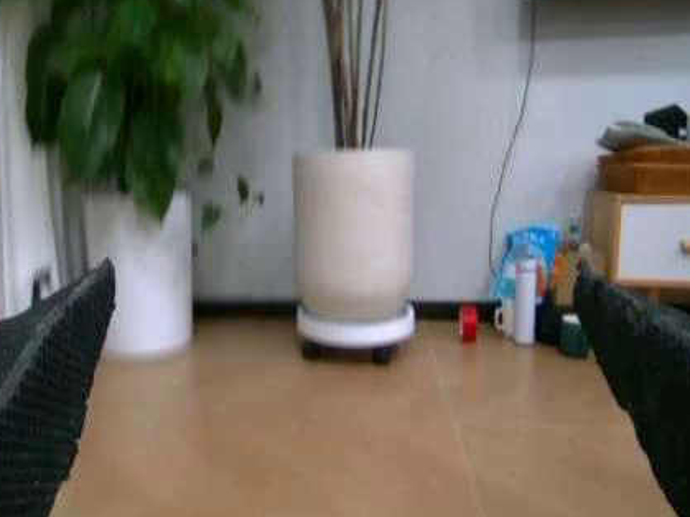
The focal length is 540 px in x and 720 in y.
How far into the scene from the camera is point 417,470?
114.2cm

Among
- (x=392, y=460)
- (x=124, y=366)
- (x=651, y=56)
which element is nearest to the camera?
(x=392, y=460)

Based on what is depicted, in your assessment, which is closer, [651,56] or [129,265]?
[129,265]

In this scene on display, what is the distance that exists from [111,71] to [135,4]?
0.546ft

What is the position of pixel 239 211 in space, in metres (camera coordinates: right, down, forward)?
(-0.438, -0.146, 2.187)

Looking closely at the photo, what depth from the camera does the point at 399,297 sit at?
171.4cm

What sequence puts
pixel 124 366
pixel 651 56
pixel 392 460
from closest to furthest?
1. pixel 392 460
2. pixel 124 366
3. pixel 651 56

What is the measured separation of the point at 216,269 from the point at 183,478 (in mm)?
1195

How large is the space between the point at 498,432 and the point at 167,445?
0.78m

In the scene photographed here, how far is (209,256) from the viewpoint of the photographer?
2208 mm

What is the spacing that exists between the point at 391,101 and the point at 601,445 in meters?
1.22

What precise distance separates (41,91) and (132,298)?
561mm

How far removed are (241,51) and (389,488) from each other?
1189mm

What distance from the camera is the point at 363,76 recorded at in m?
2.04

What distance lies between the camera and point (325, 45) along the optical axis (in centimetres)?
211.2

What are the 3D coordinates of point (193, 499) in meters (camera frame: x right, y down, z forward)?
(-0.297, 0.356, 1.013)

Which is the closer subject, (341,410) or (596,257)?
(341,410)

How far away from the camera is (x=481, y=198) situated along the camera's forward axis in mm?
2130

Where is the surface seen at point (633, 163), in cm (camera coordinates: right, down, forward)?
(92.1, -22.7, 181.3)

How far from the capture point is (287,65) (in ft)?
6.99

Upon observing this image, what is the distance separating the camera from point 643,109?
207.3 cm

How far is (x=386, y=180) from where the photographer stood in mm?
1624
